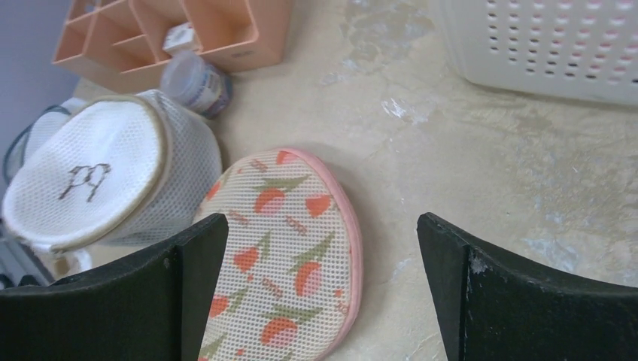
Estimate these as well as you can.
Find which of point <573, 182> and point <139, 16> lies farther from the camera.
point <139, 16>
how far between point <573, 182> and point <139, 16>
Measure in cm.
45.9 centimeters
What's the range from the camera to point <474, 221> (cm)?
22.9 centimeters
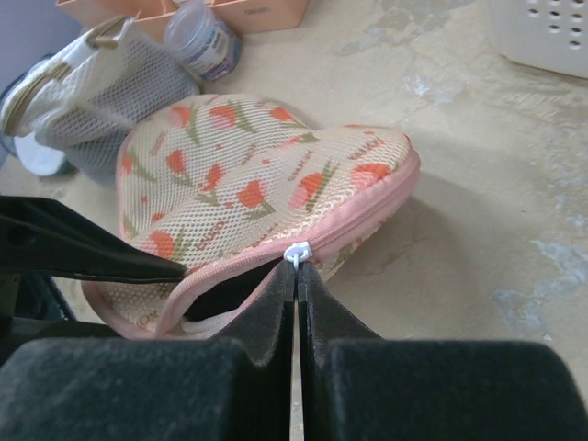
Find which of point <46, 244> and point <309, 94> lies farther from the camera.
point <309, 94>
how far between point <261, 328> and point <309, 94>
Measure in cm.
29.8 centimeters
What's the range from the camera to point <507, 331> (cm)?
21.7 centimeters
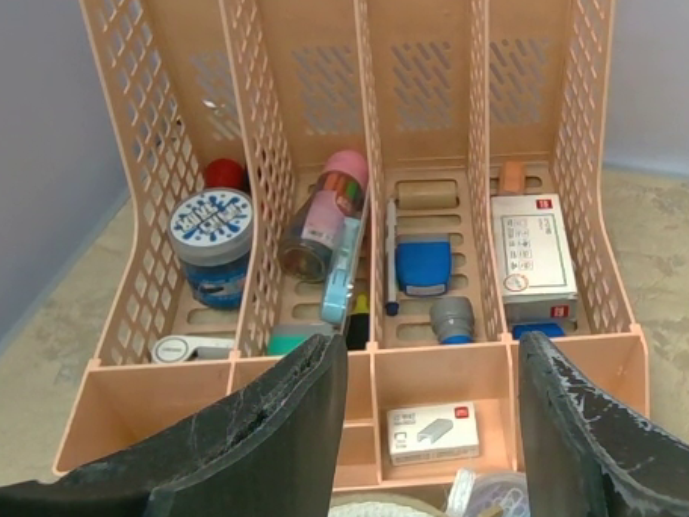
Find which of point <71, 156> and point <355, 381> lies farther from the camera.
point <71, 156>
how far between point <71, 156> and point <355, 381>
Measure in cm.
37.4 centimeters
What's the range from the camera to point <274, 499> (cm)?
9.4 centimeters
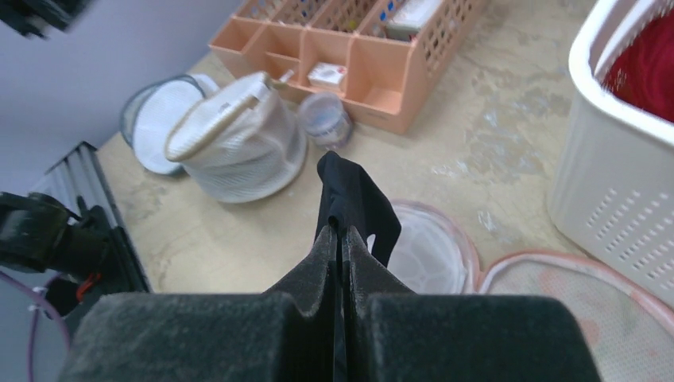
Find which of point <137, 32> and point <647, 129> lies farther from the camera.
point <137, 32>
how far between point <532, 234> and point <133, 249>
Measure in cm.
53.5 centimeters
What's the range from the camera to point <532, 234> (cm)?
33.3 centimeters
